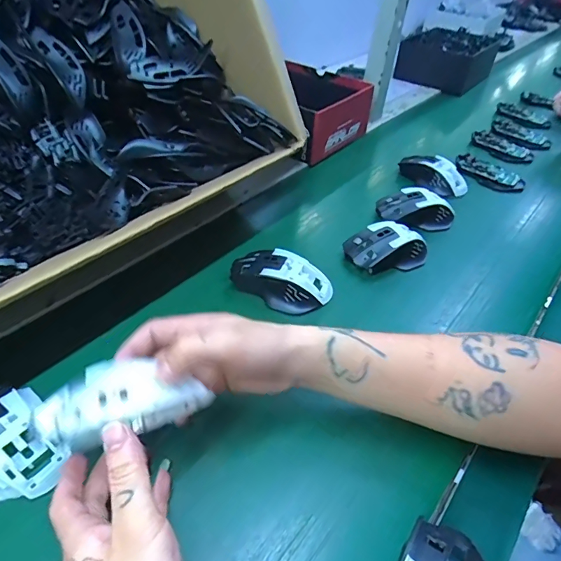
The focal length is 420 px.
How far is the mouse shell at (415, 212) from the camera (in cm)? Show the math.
Edge pixels: (377, 201), (453, 220)
Actual size: about 11.2 cm
Apparent size = sqrt((453 - 377)^2 + (220 - 201)^2) = 78 px
Distance = focal length * actual size / apparent size = 420 * 11.2 / 78 = 60.3 cm
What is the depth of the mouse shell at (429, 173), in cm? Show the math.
Edge pixels: (402, 159), (467, 190)
Actual size: about 11.6 cm
Apparent size = sqrt((467 - 402)^2 + (190 - 159)^2) = 72 px
Distance = focal length * actual size / apparent size = 420 * 11.6 / 72 = 67.7 cm
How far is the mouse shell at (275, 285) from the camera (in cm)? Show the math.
Edge pixels: (239, 257), (324, 305)
Actual size: about 11.0 cm
Apparent size = sqrt((324 - 239)^2 + (305 - 257)^2) = 98 px
Distance = focal length * actual size / apparent size = 420 * 11.0 / 98 = 47.1 cm
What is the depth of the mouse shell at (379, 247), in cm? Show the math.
Edge pixels: (343, 251), (425, 242)
Actual size: about 10.5 cm
Apparent size = sqrt((425 - 343)^2 + (251 - 242)^2) = 82 px
Distance = focal length * actual size / apparent size = 420 * 10.5 / 82 = 53.8 cm
